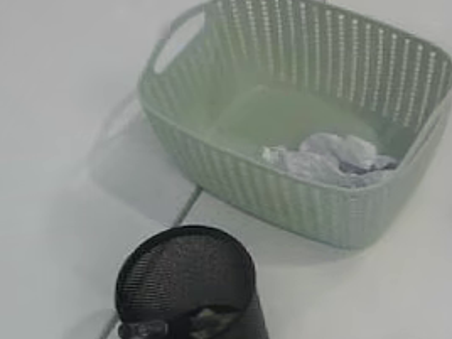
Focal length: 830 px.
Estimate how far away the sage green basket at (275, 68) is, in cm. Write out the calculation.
Actual size ≈ 17.1 cm
Edges: (246, 212), (334, 7)
Size in pixels = √((334 − 246)² + (212 − 7)²) = 223 px
Depth = focal length × actual size / size in pixels = 830 × 17.1 / 223 = 63.6 cm
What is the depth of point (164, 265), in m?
0.52
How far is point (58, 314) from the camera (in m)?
0.60
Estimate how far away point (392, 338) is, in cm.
56.1
